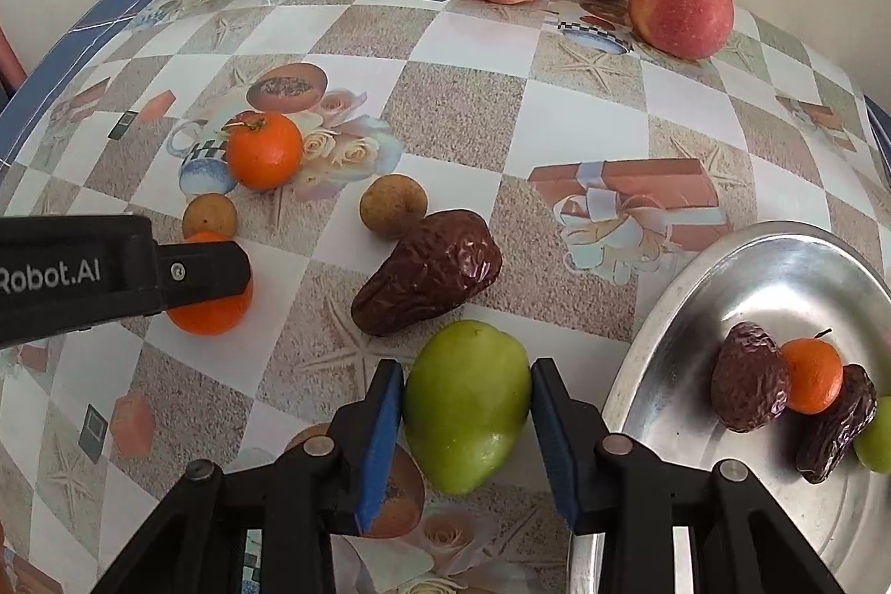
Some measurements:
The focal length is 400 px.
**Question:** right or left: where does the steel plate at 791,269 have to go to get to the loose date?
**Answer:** Left

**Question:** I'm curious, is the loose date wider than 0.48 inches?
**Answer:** Yep

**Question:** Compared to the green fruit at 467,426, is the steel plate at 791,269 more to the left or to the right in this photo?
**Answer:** Right

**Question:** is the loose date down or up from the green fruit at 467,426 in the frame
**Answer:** Up

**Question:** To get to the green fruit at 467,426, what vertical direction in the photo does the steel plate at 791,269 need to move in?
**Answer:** Down

